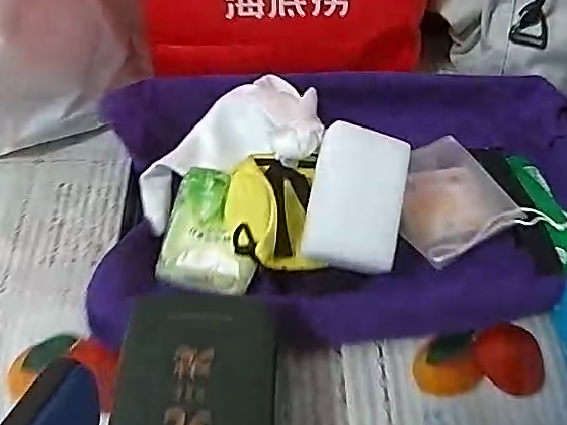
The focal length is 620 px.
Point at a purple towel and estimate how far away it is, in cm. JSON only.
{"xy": [443, 298], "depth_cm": 35.3}
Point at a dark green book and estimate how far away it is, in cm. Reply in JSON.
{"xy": [195, 419], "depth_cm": 26.3}
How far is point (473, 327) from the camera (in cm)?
37.0
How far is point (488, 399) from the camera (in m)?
0.348
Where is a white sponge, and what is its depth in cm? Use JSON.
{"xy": [357, 206], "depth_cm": 35.9}
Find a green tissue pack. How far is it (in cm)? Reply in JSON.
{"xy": [200, 237], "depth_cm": 36.7}
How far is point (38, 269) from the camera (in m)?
0.379
